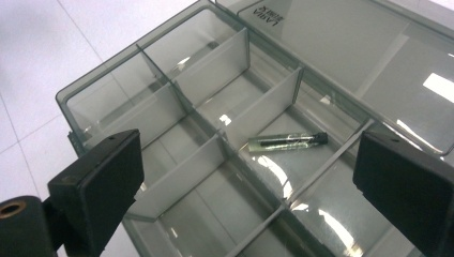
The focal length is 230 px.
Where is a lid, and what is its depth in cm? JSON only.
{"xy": [377, 54], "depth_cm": 18.5}
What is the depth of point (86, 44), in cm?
23.2
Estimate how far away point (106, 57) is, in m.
0.22
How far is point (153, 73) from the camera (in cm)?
19.0
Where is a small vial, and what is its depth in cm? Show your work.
Pixel: (290, 141)
Edge pixels: (248, 145), (327, 138)
Span in the image = √((327 - 248)² + (145 - 138)²) = 79 px
Actual span ≈ 5.2 cm
Distance from the camera = focal length · actual span / span in the image = 230 · 5.2 / 79 = 15.1 cm
